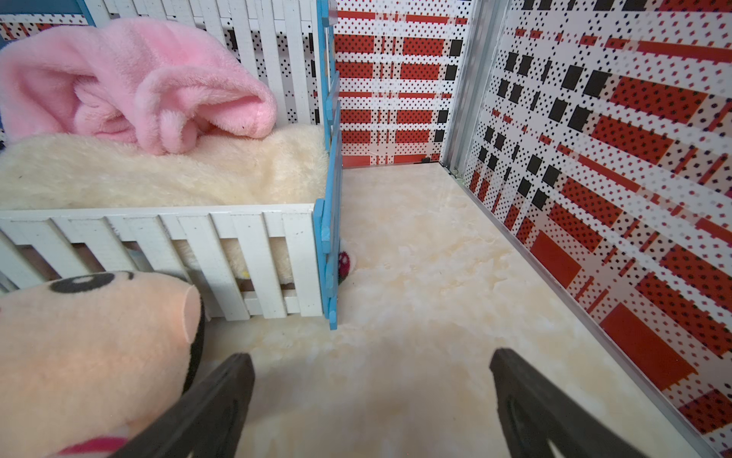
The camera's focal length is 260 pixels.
[INFO] gripper line-up move for the white-slatted toy crib at [158, 238] (inches; count left and up as positive): 5.3, 0.3
[INFO] the white-slatted toy crib at [158, 238] along-axis offset from the fingertips (inches): 3.2
[INFO] distance, fingertips to the plush doll at [87, 336] (inches): 5.2
